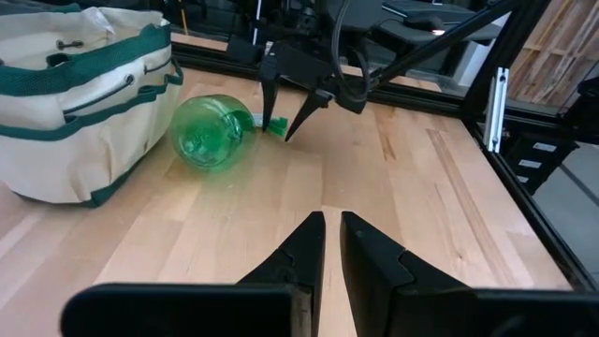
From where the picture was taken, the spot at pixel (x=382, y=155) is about 461 mm away.
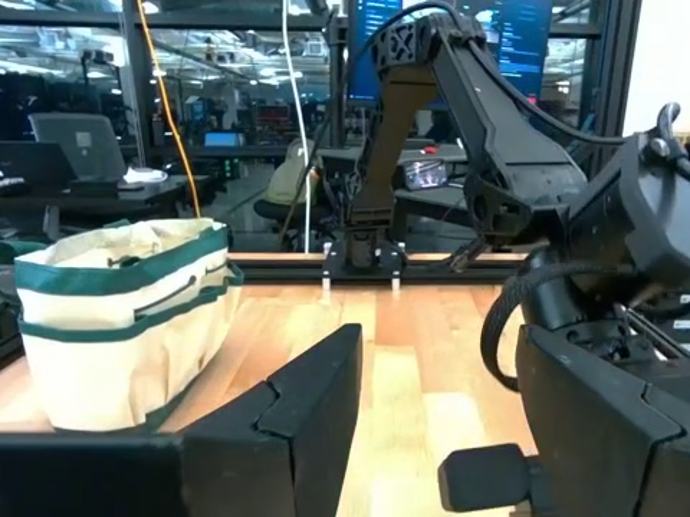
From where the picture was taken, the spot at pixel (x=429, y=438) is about 376 mm away.
